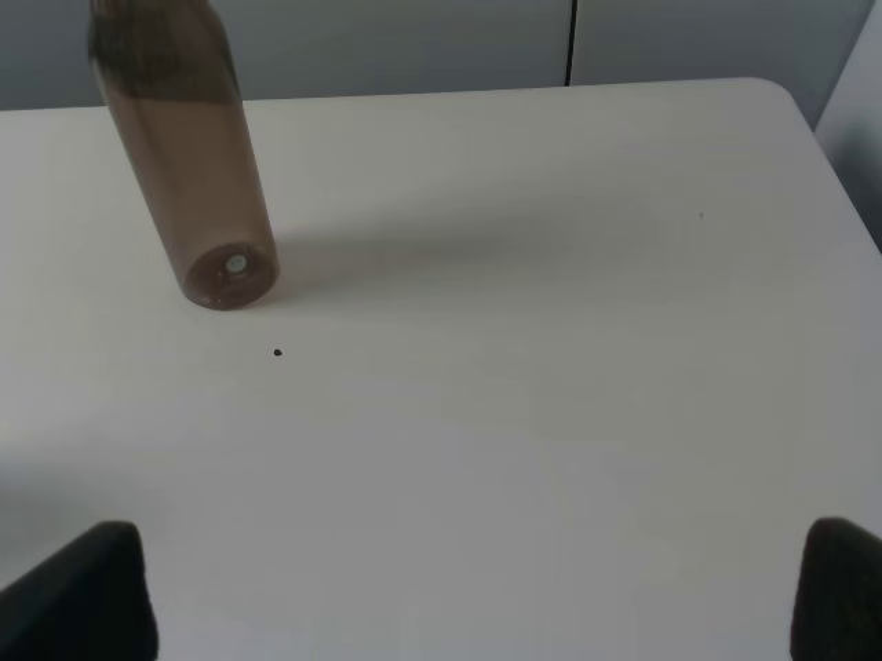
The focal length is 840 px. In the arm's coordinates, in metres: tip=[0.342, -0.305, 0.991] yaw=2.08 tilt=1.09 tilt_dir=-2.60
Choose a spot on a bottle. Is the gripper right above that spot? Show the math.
Bottle: pixel (188, 164)
Spot straight below the gripper: below the picture
Gap right in the picture ≈ -0.134 m
Gap up in the picture ≈ 0.292 m
Picture right, in the arm's axes = (cos(yaw), sin(yaw)) = (cos(2.08), sin(2.08)) = (-0.487, 0.873)
Picture up, in the arm's axes = (-sin(yaw), cos(yaw)) = (-0.873, -0.487)
Move = gap right × picture right + gap up × picture up = -0.134 × (-0.487, 0.873) + 0.292 × (-0.873, -0.487) = (-0.190, -0.259) m
Goal = tip + move = (0.342, -0.305) + (-0.190, -0.259) = (0.152, -0.564) m
Distance to move = √((-0.190)² + (-0.259)²) = 0.321 m
Lined up (within 0.02 m)? 0.321 ≥ 0.02, so no
